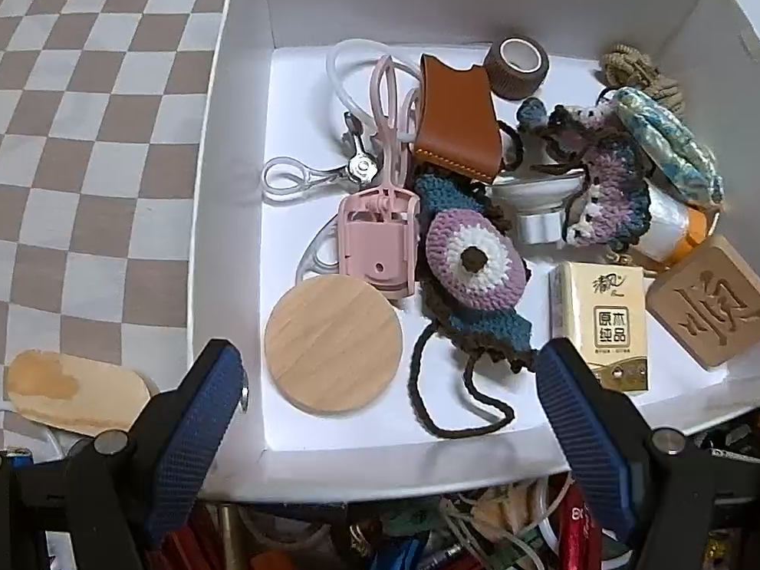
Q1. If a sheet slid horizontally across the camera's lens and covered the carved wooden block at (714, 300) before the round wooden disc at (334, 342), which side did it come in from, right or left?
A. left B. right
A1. B

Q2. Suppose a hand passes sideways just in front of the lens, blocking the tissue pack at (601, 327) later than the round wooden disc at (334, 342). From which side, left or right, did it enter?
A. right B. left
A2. B

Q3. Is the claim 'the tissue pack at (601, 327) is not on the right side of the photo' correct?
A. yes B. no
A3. B

